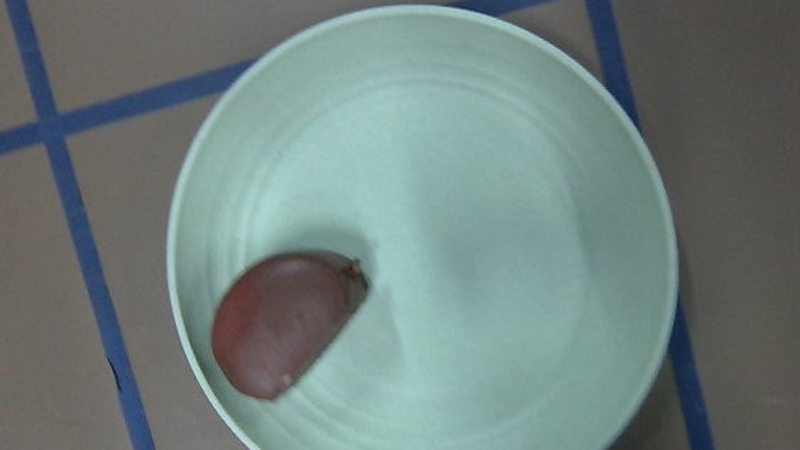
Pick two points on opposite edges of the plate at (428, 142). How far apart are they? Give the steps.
Real size ≈ 20.0 cm
Edge pixels: (168, 263), (675, 263)
Size in the image = 675 - 168 = 507 px
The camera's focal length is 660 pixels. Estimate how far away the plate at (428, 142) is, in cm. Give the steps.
Depth = focal length * real size / size in the image = 660 * 20.0 / 507 = 26.0 cm
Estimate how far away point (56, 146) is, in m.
0.29
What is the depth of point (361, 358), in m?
0.28
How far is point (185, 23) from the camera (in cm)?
27.8
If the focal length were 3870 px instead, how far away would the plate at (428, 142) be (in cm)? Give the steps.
Depth = focal length * real size / size in the image = 3870 * 20.0 / 507 = 152.7 cm
